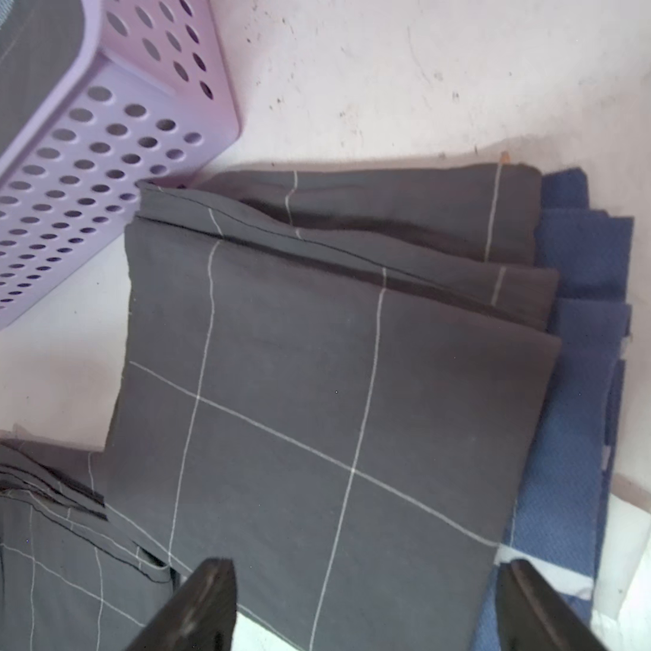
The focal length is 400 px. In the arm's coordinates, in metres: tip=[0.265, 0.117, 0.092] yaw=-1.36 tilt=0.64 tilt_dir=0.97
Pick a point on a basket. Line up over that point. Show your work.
Basket: at (136, 114)
Going straight down, the gripper lands at: (457, 495)
Error right in the image ~ -0.140 m
Error up in the image ~ 0.151 m
Image right, in the arm's axes = (cos(yaw), sin(yaw)) = (cos(-1.36), sin(-1.36)) = (0.209, -0.978)
Image up, in the arm's axes = (-sin(yaw), cos(yaw)) = (0.978, 0.209)
Move = error right * image right + error up * image up = -0.140 * (0.209, -0.978) + 0.151 * (0.978, 0.209) = (0.118, 0.168) m
New position = tip + move = (0.265, 0.117) + (0.118, 0.168) = (0.383, 0.285) m
Length of the move = sqrt(0.118**2 + 0.168**2) = 0.205 m
Lined up before moving (within 0.02 m)? 0.205 >= 0.02, so no
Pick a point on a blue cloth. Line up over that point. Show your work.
Blue cloth: at (556, 530)
Going straight down, the gripper lands at: (457, 495)
Error right in the image ~ 0.035 m
Error up in the image ~ -0.009 m
Image right, in the arm's axes = (cos(yaw), sin(yaw)) = (cos(-1.36), sin(-1.36)) = (0.209, -0.978)
Image up, in the arm's axes = (-sin(yaw), cos(yaw)) = (0.978, 0.209)
Move = error right * image right + error up * image up = 0.035 * (0.209, -0.978) + (-0.009) * (0.978, 0.209) = (-0.001, -0.036) m
New position = tip + move = (0.265, 0.117) + (-0.001, -0.036) = (0.264, 0.081) m
Length of the move = sqrt((-0.001)**2 + (-0.036)**2) = 0.036 m
Lined up before moving (within 0.02 m)? 0.036 >= 0.02, so no
